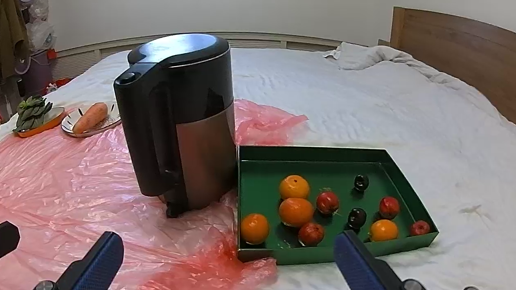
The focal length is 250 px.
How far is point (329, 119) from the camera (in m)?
0.604
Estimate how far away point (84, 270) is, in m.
0.074
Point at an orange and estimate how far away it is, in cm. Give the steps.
Pixel: (255, 227)
Opposite edges: (239, 229), (269, 229)
Size in the image = 269 - 239 = 30 px
Real size ≈ 3.6 cm
Depth = focal length × real size / size in the image = 250 × 3.6 / 30 = 30.0 cm
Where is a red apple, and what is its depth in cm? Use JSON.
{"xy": [420, 227], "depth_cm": 27.7}
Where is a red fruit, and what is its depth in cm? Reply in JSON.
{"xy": [312, 232], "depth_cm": 28.7}
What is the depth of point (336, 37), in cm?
180.9
